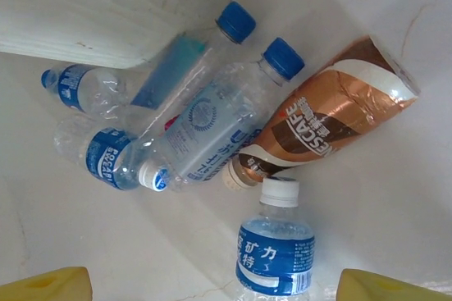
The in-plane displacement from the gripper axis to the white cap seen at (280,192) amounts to 5.3 centimeters right and 5.9 centimeters down.
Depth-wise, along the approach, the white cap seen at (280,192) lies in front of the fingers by 15.1 centimeters.
